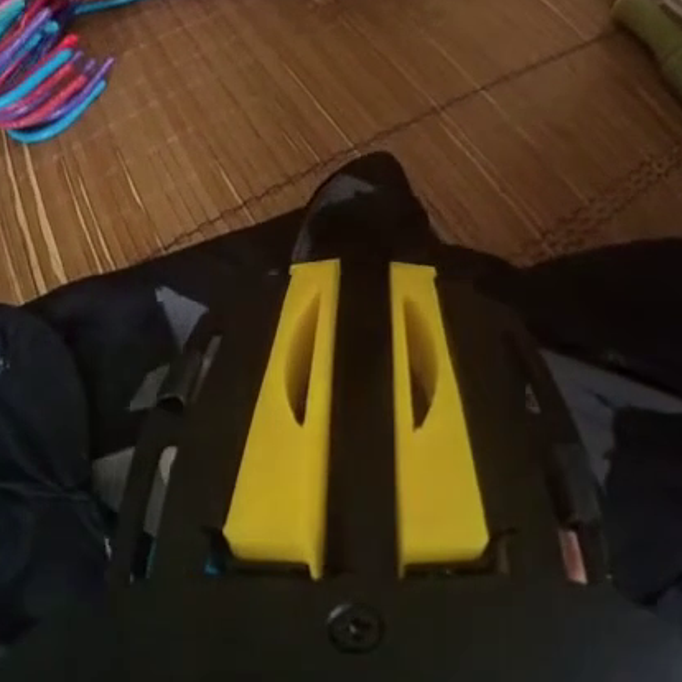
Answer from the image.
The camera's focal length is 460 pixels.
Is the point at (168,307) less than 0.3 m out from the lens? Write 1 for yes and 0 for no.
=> 1
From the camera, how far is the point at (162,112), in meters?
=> 0.233 m from the camera.
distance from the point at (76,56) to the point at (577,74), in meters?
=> 0.308 m
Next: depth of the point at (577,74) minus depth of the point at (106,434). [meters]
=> About 0.057 m further away.
